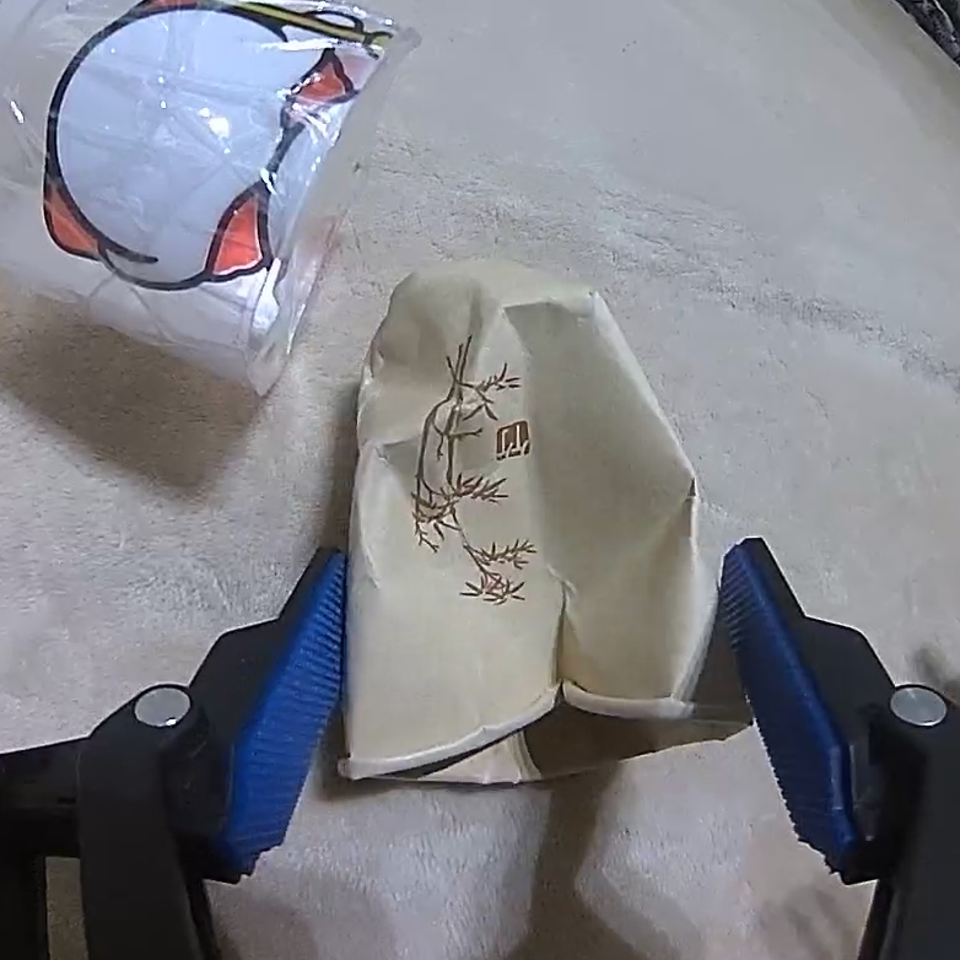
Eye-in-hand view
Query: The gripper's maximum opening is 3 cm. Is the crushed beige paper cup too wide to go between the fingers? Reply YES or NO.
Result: YES
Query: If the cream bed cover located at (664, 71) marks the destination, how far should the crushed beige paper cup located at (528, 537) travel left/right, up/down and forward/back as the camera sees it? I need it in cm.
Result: 5.7 right, 16.4 up, 21.2 forward
